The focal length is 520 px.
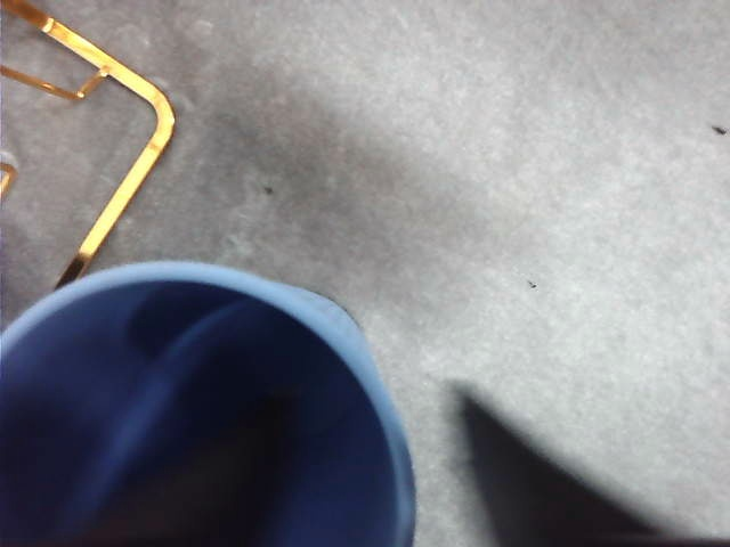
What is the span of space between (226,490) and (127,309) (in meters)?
0.044

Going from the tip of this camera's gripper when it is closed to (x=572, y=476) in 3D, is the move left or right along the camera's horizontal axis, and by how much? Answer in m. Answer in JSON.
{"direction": "right", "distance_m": 0.030}

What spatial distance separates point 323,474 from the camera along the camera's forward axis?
13.3 centimetres

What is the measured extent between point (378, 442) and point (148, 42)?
173 mm

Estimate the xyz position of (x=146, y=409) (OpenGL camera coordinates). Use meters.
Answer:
(-0.054, -0.032, -0.124)

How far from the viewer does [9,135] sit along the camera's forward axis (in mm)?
201

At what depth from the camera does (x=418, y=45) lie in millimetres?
193

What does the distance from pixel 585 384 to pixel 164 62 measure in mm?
200

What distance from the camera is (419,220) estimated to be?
0.641 ft

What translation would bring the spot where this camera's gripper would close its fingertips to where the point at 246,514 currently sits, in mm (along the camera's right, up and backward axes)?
(-24, -15, 26)

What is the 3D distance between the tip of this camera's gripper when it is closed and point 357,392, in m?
0.057

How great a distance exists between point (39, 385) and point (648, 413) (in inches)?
7.60

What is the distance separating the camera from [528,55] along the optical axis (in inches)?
7.54

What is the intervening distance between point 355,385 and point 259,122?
0.344 feet

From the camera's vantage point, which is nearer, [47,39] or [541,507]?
[541,507]

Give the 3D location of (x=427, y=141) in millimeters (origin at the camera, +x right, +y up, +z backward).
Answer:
(20, 50, -194)

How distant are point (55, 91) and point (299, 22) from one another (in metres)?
0.098

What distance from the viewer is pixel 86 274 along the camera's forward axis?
0.203 meters

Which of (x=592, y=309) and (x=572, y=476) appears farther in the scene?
(x=592, y=309)

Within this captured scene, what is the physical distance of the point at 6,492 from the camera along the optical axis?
0.286 feet

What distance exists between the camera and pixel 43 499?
0.093 metres

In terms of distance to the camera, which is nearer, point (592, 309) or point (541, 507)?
point (541, 507)

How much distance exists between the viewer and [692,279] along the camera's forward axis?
191mm

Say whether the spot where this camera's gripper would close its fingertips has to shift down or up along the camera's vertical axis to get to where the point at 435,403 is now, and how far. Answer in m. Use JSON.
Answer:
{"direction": "down", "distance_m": 0.020}

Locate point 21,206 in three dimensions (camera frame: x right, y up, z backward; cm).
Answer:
(-13.7, 2.6, -20.2)
